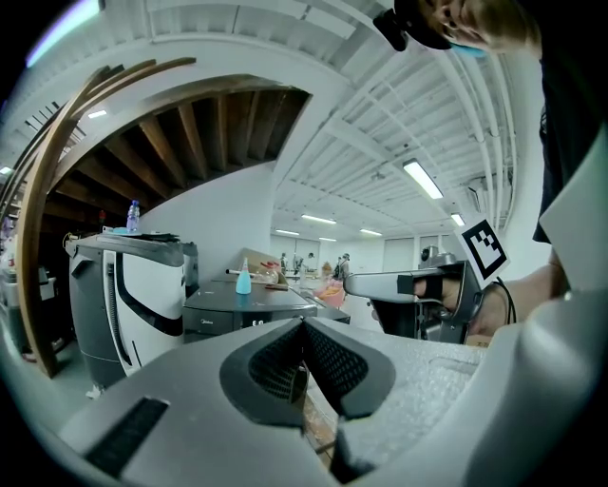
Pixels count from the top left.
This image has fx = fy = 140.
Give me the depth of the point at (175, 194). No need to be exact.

1.5 metres.

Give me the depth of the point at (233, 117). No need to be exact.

1.0 metres.

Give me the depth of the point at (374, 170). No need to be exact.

2.2 metres.

